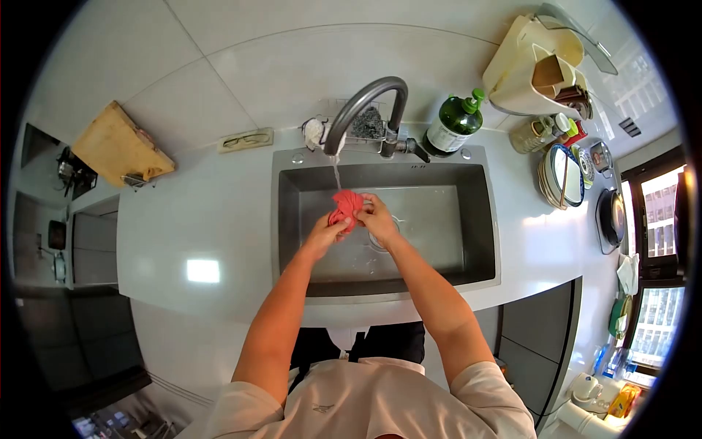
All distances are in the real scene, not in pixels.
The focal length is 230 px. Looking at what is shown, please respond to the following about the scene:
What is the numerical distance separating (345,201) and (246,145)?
0.354 metres

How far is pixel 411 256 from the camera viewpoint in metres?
0.458

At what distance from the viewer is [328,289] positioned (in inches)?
29.45

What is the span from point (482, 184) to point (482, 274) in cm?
27.8

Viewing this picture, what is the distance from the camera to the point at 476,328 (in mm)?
320

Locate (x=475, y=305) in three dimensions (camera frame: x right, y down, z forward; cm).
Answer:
(77.9, 51.9, 115.9)

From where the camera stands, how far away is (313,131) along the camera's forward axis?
1.594 feet

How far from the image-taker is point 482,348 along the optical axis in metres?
0.282

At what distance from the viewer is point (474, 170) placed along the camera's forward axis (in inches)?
25.20

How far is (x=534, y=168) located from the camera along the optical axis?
0.593 metres

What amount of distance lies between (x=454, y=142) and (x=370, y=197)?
26.4 cm

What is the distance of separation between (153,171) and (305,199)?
597 millimetres

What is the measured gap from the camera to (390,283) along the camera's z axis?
0.750 m

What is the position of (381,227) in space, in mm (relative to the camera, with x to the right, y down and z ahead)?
(72, 14, 512)

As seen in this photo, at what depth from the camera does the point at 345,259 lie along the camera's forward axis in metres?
0.778

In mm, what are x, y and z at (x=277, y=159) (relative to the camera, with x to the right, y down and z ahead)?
(-211, -184, 621)

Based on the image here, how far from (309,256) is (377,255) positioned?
1.139ft

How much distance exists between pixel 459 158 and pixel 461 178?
0.134 meters
